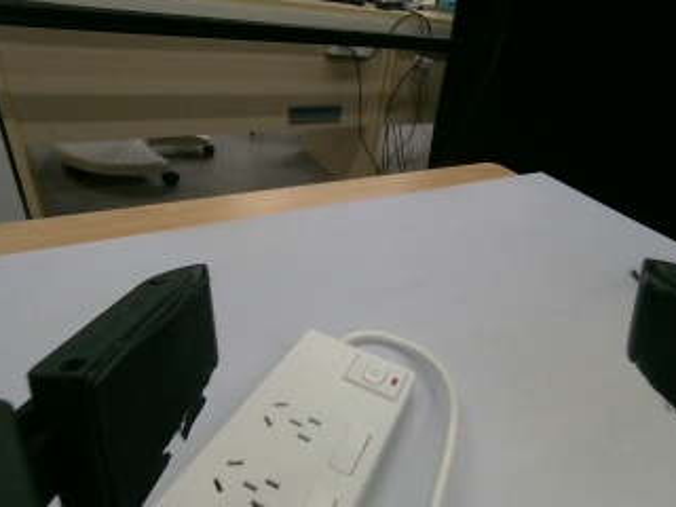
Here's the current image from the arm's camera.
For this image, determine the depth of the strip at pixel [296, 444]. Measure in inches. 10.1in
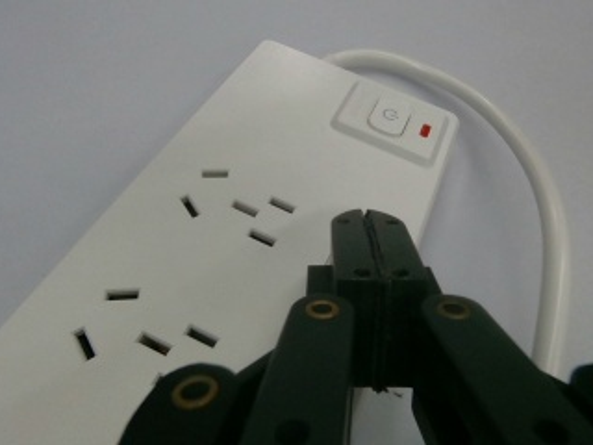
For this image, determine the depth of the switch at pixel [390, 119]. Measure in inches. 5.6in
